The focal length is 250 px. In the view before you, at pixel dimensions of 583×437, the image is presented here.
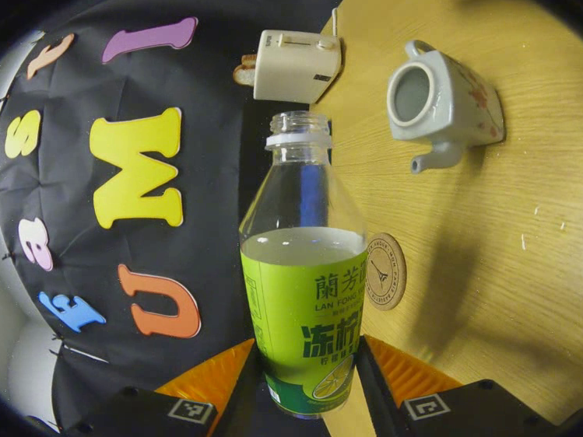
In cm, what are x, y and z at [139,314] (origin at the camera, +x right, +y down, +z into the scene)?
(-51.5, 34.6, 65.8)

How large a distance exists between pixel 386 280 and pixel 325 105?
0.419 meters

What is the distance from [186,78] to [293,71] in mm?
378

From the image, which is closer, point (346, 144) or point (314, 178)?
point (314, 178)

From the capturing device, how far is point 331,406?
10.2 centimetres

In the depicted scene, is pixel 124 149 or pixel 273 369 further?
pixel 124 149

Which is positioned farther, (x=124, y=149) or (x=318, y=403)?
(x=124, y=149)

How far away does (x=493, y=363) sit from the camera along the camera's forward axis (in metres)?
0.099

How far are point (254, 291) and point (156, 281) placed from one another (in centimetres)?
69.5

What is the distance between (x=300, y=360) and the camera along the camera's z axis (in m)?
0.094

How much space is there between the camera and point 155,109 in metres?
0.541

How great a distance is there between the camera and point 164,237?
2.035ft

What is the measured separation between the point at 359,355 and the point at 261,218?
0.321 ft

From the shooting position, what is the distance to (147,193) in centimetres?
58.6

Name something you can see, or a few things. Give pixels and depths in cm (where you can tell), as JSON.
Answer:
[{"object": "round cork coaster", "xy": [385, 271], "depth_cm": 25.9}, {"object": "teapot", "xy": [442, 103]}, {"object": "green-labelled water bottle", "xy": [303, 296]}]

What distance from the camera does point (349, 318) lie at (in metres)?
0.096

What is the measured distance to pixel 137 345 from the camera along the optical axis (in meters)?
0.681

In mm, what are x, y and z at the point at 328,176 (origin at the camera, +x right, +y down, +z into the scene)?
(15, -20, 102)
